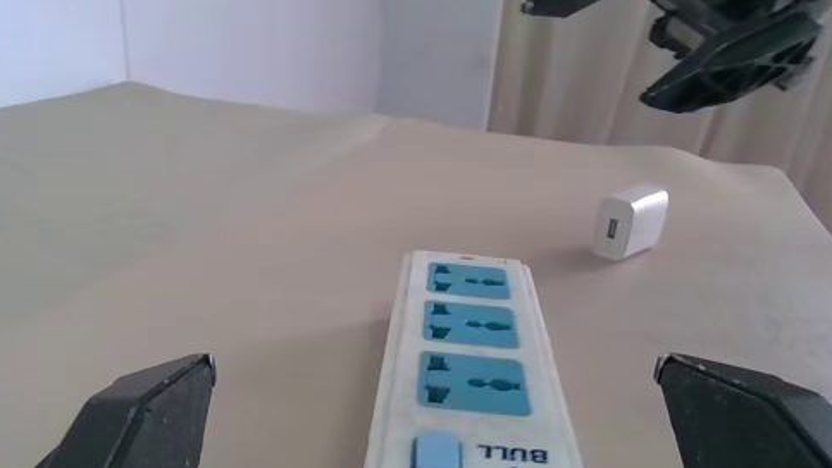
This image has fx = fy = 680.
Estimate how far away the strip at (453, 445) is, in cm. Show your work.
True size ≈ 5.5 cm
Edges: (371, 434), (583, 463)
Size in the image = √((583 - 371)² + (463 - 434)²) = 214 px
Depth = focal length × true size / size in the image = 680 × 5.5 / 214 = 17.5 cm
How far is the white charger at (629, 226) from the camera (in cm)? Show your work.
True size ≈ 4.0 cm
Edges: (625, 257), (636, 189)
Size in the image = √((636 - 625)² + (257 - 189)²) = 69 px
Depth = focal length × true size / size in the image = 680 × 4.0 / 69 = 39.4 cm
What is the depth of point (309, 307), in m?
0.327
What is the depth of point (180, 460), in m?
0.088
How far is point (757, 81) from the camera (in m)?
0.258
